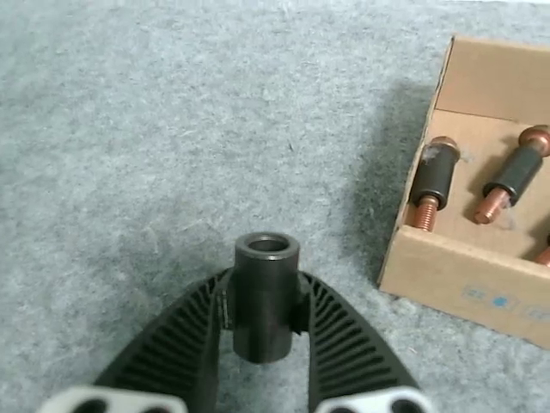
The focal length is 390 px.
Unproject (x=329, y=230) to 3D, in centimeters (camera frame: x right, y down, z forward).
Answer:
(2.4, 1.3, 21.2)

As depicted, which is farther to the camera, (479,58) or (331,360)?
(479,58)

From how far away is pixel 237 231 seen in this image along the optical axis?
215 mm

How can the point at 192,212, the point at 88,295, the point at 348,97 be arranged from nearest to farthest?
the point at 88,295 < the point at 192,212 < the point at 348,97

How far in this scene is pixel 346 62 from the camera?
30.8cm

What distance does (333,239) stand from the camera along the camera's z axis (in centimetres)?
20.8

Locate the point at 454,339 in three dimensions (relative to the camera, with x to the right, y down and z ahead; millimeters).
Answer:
(74, 58, 171)

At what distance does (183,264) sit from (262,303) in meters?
0.10

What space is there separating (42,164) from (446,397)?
0.885 feet

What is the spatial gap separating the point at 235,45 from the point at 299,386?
279 millimetres

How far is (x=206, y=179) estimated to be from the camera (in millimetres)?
241

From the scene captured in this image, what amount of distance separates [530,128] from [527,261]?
0.408 feet

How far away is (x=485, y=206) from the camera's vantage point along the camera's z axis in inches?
7.94

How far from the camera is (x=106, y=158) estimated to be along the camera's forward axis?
25.9cm

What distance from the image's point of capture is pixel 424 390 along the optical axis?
0.524ft

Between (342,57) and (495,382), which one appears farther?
(342,57)

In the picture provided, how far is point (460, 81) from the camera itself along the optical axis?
0.791ft
